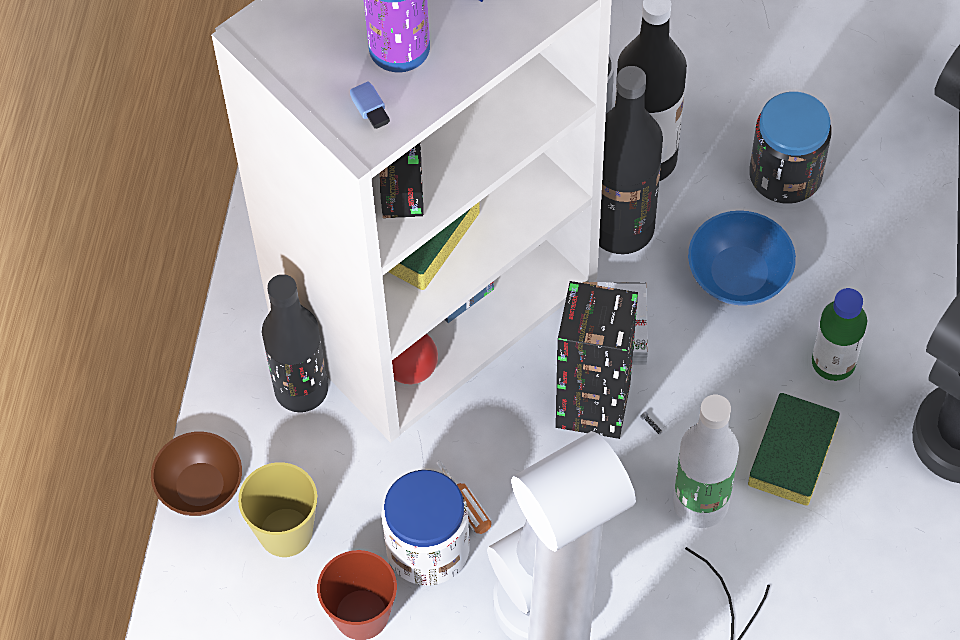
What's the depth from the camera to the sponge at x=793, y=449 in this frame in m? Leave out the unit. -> 2.54
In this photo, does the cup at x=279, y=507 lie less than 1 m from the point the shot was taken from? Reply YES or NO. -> NO.
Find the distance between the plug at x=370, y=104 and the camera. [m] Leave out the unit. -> 2.12
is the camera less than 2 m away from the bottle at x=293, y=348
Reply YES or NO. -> NO.
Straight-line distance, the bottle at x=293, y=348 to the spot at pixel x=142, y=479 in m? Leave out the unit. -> 0.72
